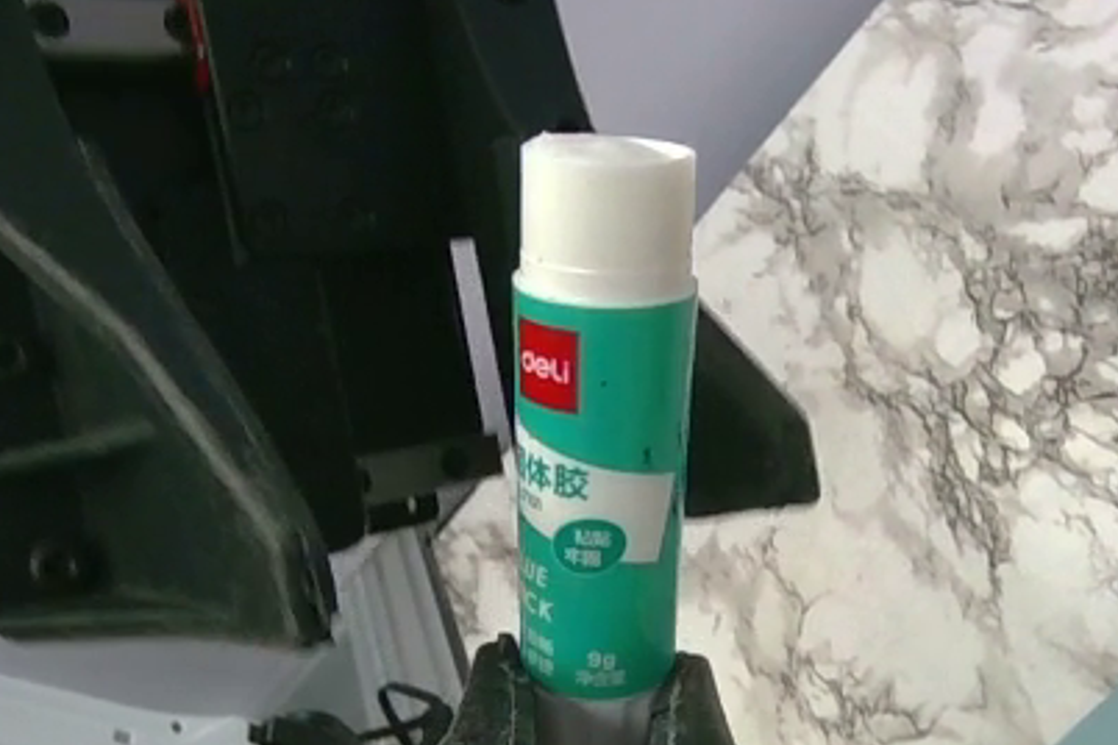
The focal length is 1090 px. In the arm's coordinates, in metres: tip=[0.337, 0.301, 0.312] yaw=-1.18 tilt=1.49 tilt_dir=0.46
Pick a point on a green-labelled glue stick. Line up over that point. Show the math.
Green-labelled glue stick: at (602, 418)
Going straight down, the gripper lands at: (619, 676)
Error right in the picture ~ 0.032 m
Error up in the picture ~ 0.005 m
Picture right, in the arm's axes = (cos(yaw), sin(yaw)) = (cos(-1.18), sin(-1.18)) = (0.381, -0.925)
Picture up, in the arm's axes = (-sin(yaw), cos(yaw)) = (0.925, 0.381)
Move = error right * picture right + error up * picture up = 0.032 * (0.381, -0.925) + 0.005 * (0.925, 0.381) = (0.017, -0.028) m
Goal = tip + move = (0.337, 0.301) + (0.017, -0.028) = (0.354, 0.273) m
Distance to move = sqrt(0.017**2 + (-0.028)**2) = 0.033 m
Lined up already (within 0.02 m)? 0.033 >= 0.02, so no
